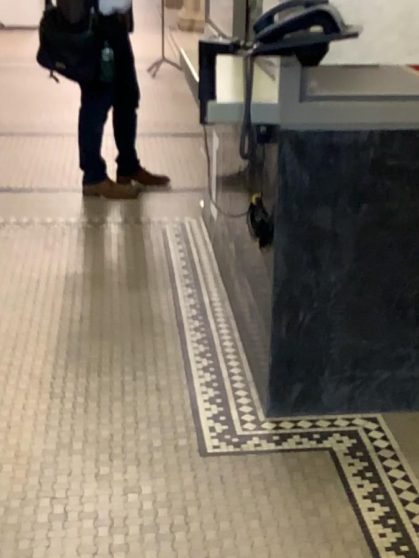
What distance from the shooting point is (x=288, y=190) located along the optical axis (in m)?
2.92

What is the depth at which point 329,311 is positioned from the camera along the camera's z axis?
9.93 feet

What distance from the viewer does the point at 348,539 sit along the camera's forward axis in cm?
249

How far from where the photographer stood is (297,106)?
2797 millimetres

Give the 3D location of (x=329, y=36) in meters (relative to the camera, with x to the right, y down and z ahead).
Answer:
(0.30, -0.61, 2.53)

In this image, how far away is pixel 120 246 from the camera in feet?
15.8

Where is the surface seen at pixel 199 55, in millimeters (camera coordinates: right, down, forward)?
(-27, -628, 2853)

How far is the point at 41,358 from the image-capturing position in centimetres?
357

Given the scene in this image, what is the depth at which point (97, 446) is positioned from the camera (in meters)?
2.95

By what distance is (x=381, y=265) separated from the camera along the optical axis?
3002 mm

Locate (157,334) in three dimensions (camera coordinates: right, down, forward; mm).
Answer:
(-200, 216, 3796)

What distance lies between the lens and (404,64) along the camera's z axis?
2.84 metres
